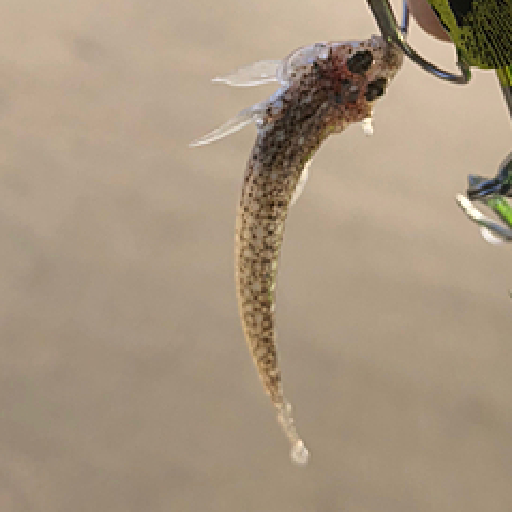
The treble hook at (510, 236) — depth?
A: 9.3 cm
B: 14.6 cm
-> A
How far does the small fish at (283, 174) lie from the point of view of this shot?
A: 4.4 cm
B: 8.8 cm
-> B
What distance is point (262, 258) from the camera at?
A: 18.9 cm
B: 1.9 cm
C: 4.1 cm
D: 8.8 cm
-> D
From this vantage point, how far off is point (365, 91)?
A: 12.8 cm
B: 8.8 cm
-> B
Can you measure point (262, 258) to the treble hook at (510, 236)?
A: 2.1 cm
B: 1.0 cm
C: 4.4 cm
-> A
